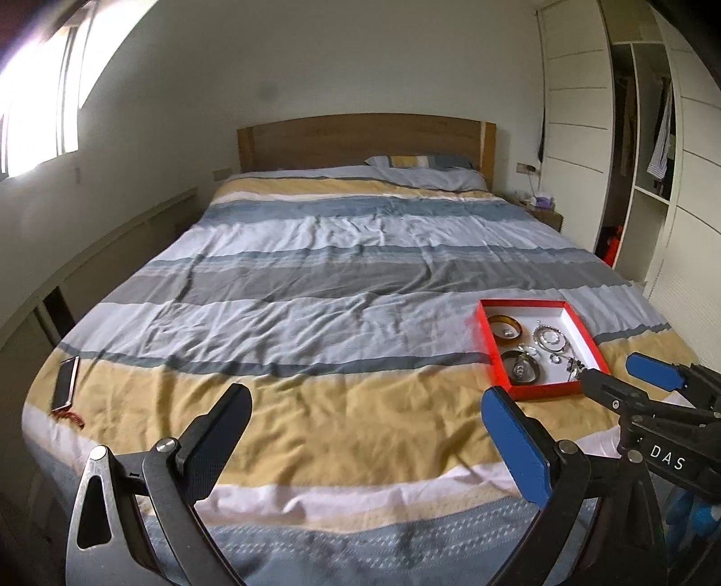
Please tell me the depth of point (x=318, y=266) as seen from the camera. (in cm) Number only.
68.1

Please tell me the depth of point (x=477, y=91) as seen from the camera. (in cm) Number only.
145.1

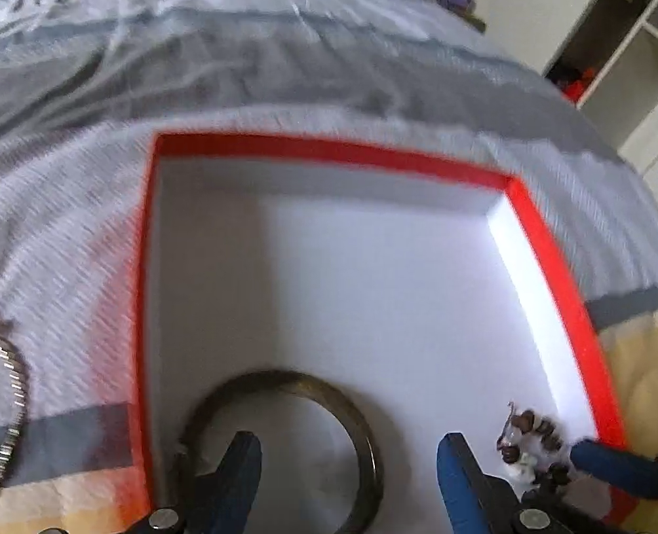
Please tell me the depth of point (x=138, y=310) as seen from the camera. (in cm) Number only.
12.3

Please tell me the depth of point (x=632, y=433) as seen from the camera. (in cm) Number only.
18.6

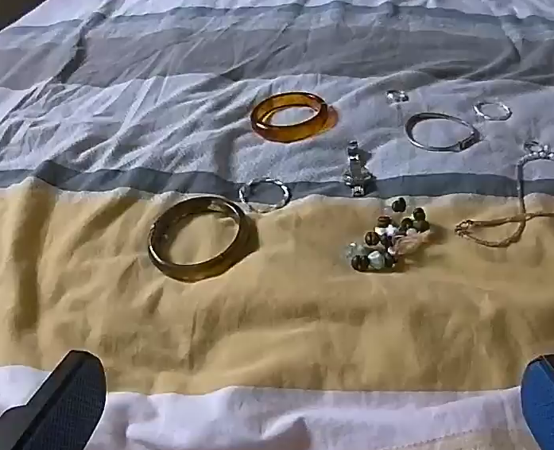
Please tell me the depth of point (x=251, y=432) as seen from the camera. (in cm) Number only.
24.0

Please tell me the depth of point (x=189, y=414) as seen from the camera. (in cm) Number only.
25.5

